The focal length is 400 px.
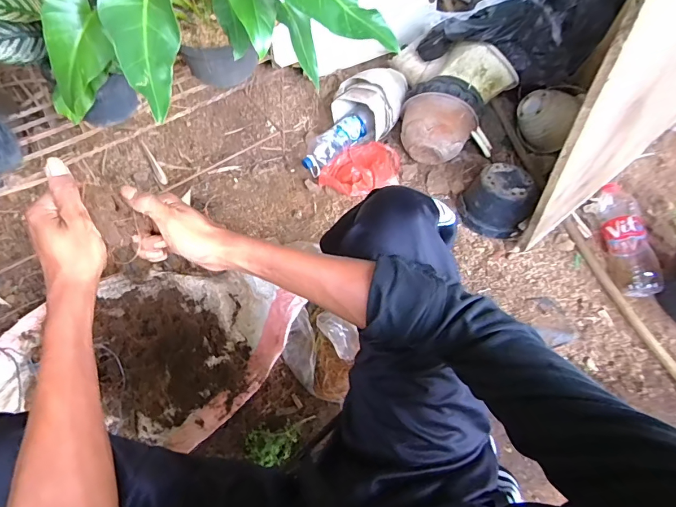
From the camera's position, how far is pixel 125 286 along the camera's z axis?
95.2 cm

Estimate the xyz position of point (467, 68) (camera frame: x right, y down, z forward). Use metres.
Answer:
(0.366, -0.526, 1.161)

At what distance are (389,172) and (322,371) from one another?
1.998ft

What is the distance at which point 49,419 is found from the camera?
0.976 ft

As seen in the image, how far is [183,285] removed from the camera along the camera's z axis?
0.95m

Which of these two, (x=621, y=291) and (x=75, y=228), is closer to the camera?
(x=75, y=228)

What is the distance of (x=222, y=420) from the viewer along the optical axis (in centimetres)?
79.2

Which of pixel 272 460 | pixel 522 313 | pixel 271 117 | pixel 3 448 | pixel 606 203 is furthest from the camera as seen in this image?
pixel 271 117

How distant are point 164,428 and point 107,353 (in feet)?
0.69

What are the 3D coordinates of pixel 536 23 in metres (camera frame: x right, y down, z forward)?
(0.525, -0.614, 1.099)

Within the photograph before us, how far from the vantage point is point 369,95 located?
117.0cm

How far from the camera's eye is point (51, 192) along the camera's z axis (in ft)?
1.17

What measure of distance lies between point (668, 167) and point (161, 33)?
56.74 inches

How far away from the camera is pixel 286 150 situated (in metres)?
1.26

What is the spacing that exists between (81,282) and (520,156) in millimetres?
1270

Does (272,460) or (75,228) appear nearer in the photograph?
(75,228)

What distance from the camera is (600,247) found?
1.10 meters

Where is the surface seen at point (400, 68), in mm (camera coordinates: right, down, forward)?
(203, -618, 1345)

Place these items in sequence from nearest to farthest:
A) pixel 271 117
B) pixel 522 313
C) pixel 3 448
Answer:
pixel 3 448 → pixel 522 313 → pixel 271 117

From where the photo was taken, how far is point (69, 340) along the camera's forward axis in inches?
13.06

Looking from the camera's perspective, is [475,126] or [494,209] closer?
[494,209]

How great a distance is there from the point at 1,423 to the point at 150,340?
1.706ft

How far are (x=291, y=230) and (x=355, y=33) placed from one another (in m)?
0.60
